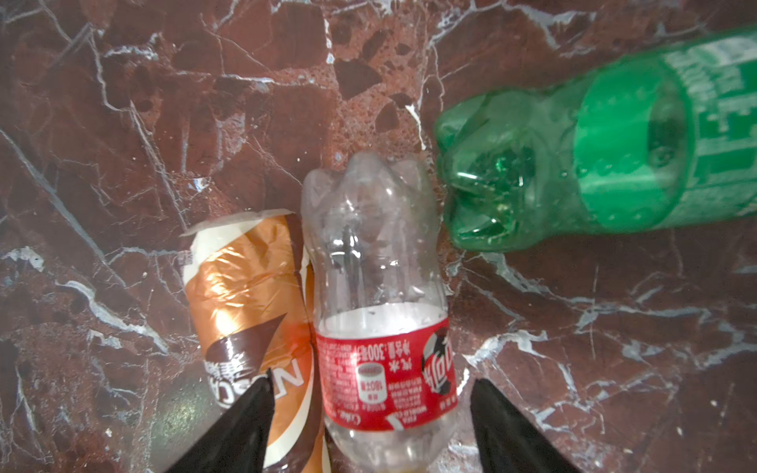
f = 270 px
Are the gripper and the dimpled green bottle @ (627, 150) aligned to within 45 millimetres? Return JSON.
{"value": false}

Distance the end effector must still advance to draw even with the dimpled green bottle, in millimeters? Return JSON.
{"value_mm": 22}

